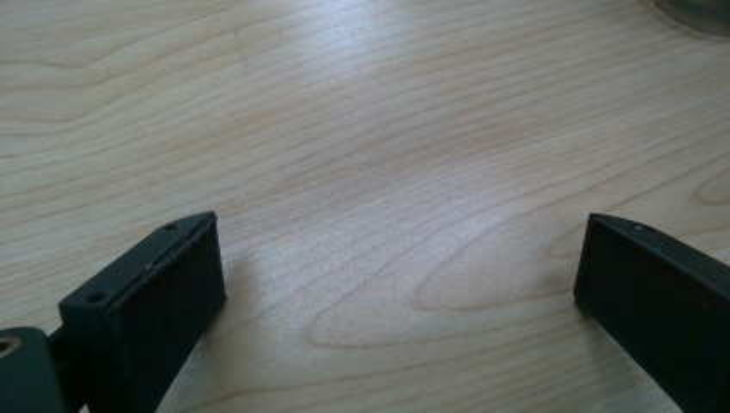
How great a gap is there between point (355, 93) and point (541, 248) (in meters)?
0.08

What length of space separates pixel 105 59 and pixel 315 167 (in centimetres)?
9.1

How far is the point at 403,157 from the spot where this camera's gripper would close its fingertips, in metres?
0.02

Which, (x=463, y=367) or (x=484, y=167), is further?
(x=484, y=167)

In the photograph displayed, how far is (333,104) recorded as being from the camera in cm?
12.5

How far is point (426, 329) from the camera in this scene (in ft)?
0.31

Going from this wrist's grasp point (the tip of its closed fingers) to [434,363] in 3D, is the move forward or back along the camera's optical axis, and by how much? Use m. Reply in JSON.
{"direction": "back", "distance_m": 0.024}

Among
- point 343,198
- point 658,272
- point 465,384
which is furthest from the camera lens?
point 343,198

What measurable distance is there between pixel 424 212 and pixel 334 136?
0.04 metres

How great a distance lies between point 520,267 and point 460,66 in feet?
0.24

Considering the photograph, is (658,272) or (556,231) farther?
(556,231)

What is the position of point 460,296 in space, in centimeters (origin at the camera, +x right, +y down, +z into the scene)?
(2.5, 2.3, 9.7)

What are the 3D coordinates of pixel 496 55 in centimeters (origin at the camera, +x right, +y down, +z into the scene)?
(4.8, -5.5, 13.5)

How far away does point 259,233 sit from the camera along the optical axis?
0.10 m

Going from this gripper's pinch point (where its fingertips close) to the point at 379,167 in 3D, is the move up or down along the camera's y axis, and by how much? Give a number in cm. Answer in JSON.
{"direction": "up", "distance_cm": 1.9}

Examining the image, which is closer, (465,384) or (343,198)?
(465,384)

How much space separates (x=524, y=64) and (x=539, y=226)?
64 millimetres

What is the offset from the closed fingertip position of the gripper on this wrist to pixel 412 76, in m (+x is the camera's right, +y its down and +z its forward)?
(0.007, -0.053, 0.017)

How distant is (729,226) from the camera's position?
105 millimetres

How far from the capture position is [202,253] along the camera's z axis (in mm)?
76

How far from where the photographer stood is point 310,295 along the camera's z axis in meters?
0.10

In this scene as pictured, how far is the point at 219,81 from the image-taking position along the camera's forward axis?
12.9cm

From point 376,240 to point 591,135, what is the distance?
79mm

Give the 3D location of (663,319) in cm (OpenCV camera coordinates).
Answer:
(5.0, 1.9, 6.2)

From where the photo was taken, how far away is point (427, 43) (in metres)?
0.14

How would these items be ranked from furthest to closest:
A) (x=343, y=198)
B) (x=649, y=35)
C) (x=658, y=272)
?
(x=649, y=35)
(x=343, y=198)
(x=658, y=272)

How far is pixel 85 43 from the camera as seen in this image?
0.452 feet
